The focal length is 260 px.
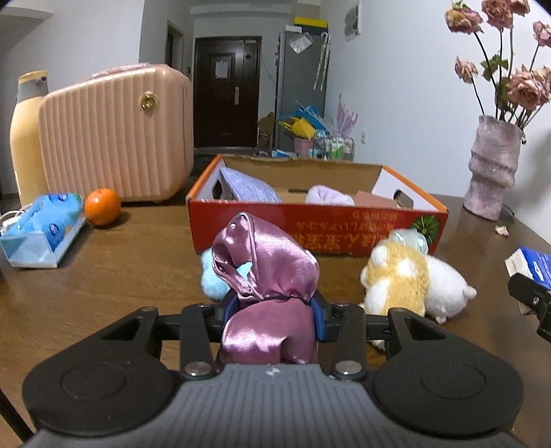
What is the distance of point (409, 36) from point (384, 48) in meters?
0.31

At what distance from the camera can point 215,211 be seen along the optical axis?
0.27 meters

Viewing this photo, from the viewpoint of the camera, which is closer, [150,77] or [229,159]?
[150,77]

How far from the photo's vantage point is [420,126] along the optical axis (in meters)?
1.03

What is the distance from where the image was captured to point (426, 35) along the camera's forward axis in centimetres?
80.2

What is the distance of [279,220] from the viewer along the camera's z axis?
275mm

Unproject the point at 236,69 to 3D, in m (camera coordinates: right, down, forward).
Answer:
(-0.658, -2.806, 3.829)

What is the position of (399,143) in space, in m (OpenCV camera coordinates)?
(0.694, -0.476, 1.244)

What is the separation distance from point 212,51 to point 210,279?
4.75 m

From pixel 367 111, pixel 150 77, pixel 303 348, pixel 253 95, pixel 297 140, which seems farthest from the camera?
pixel 253 95

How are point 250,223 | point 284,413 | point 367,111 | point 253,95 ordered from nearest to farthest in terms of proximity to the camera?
point 284,413, point 250,223, point 367,111, point 253,95

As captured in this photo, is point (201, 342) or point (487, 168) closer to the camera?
point (201, 342)

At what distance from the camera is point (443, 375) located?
0.05m

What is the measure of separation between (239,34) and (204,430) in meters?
4.87

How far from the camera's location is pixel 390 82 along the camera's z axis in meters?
1.25

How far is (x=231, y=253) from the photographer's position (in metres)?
0.14

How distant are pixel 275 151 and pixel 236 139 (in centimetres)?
192.2

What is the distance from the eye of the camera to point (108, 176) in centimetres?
36.9

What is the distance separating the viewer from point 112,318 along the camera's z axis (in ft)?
0.64

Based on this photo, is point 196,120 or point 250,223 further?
point 196,120

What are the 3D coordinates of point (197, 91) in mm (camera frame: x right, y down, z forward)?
(-1363, -2455, 3948)

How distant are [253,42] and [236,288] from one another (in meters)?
4.79

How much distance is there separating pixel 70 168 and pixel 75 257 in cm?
20.0
